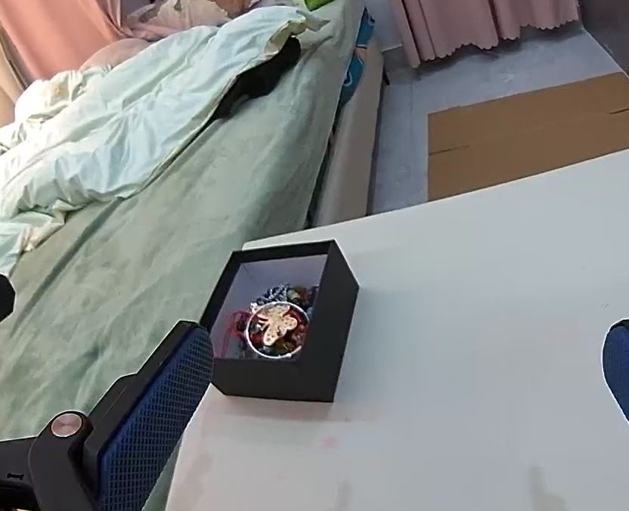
Which is at less depth: point (270, 417) or point (233, 225)?
Point (270, 417).
Depth estimate for point (221, 233), please. (Unit: cm) A rough figure will do.
Maybe 57 cm.
Find the depth of point (380, 68). (Unit: cm) A rough figure will do.
Roughly 157 cm from the viewpoint.
How far is point (510, 478) to point (270, 417)? (Unit: cm) A rough figure will do.
18 cm or so.
Find the distance between point (510, 478) and the camera. (Unit: cm) A rough figure will do.
24 cm from the camera.
what is distance of point (44, 292) to the camera
(Unit: cm) A rough figure will do.
Its depth is about 67 cm.
